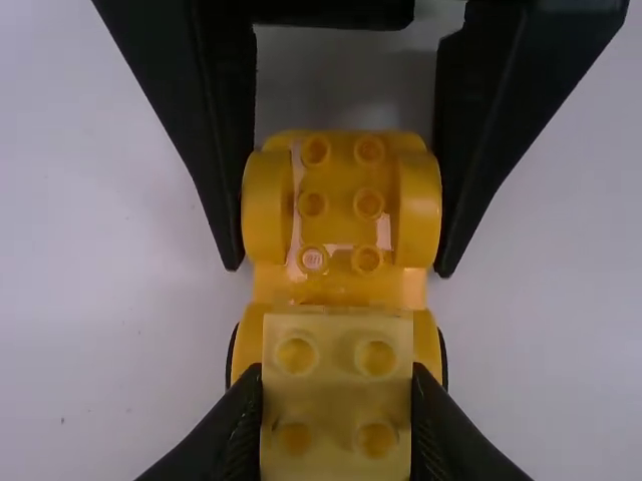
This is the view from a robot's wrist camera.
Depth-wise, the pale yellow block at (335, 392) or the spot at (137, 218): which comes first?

The pale yellow block at (335, 392)

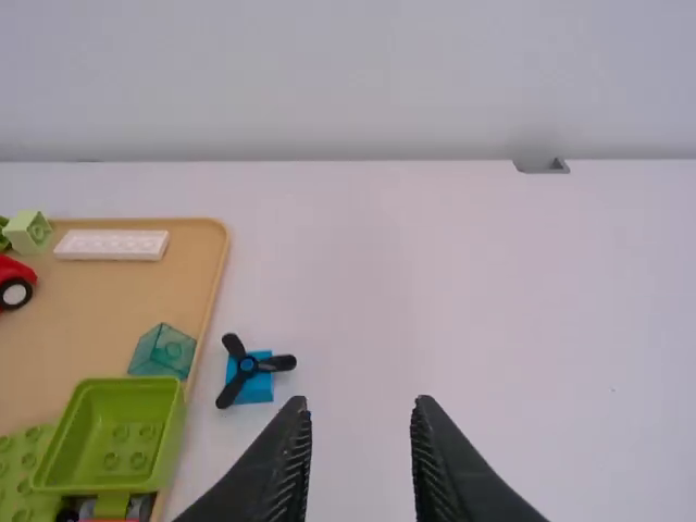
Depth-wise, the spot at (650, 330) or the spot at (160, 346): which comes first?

The spot at (160, 346)

